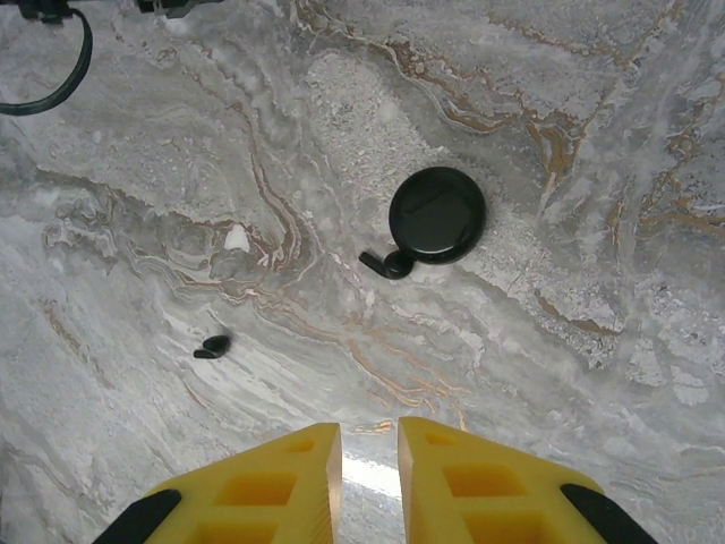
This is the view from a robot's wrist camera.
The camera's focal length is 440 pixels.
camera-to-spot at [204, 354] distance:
12 inches
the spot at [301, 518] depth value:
2 inches
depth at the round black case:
8 inches
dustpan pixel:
not in frame
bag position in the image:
not in this picture
